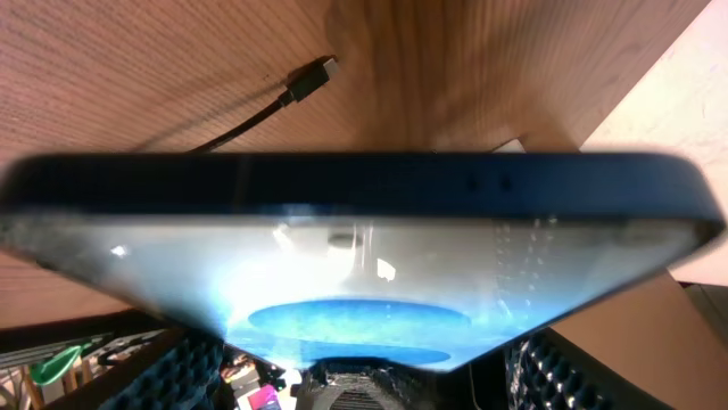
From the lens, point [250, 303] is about 70 mm away.
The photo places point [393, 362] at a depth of 118 mm.
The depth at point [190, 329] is 85 mm.
